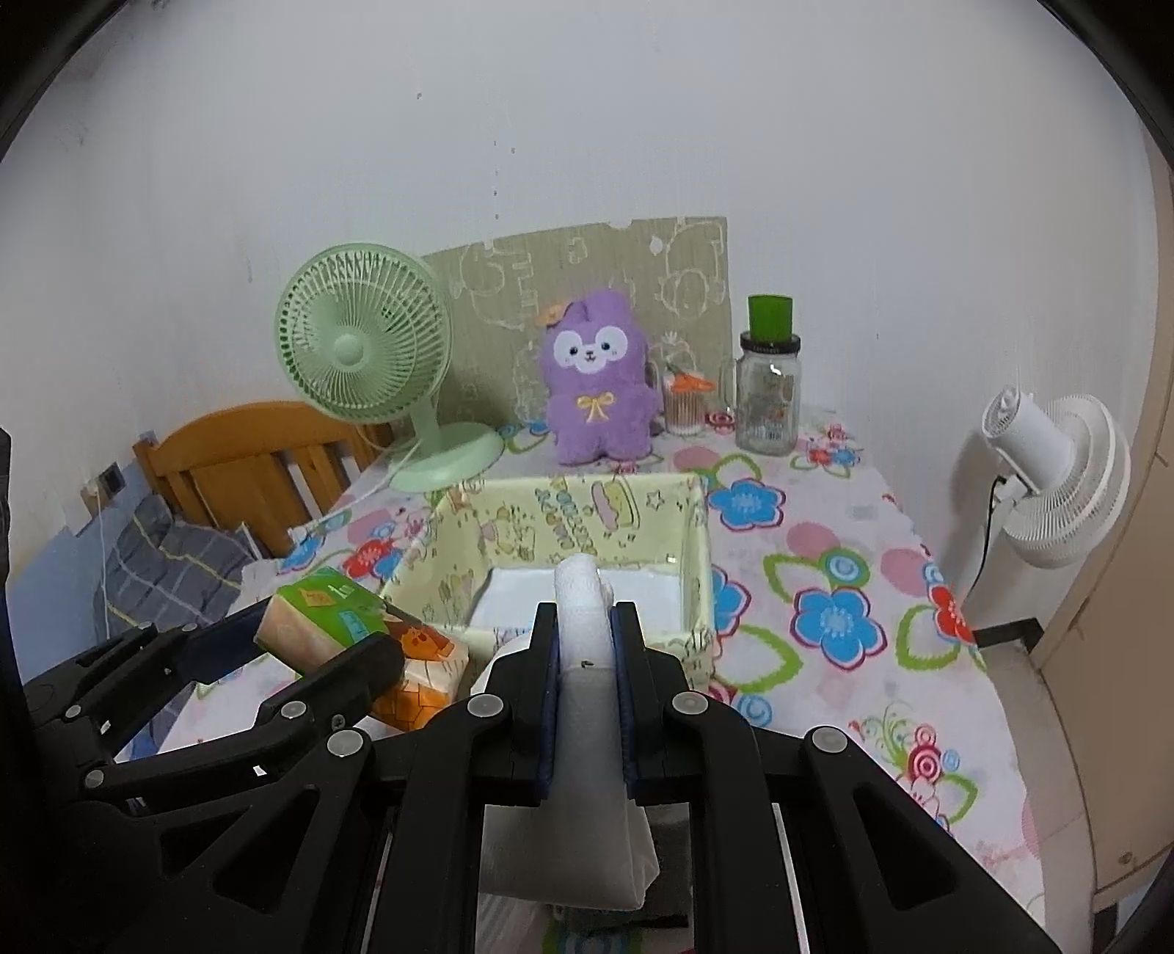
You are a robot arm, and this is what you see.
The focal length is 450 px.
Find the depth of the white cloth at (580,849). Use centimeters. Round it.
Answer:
The white cloth at (580,849) is at a depth of 6 cm.
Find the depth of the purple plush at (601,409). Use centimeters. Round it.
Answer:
The purple plush at (601,409) is at a depth of 52 cm.
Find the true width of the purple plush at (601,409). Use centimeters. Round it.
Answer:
The span of the purple plush at (601,409) from edge to edge is 12 cm.
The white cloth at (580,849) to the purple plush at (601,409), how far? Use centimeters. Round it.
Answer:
The estimated distance from the purple plush at (601,409) to the white cloth at (580,849) is 49 cm.
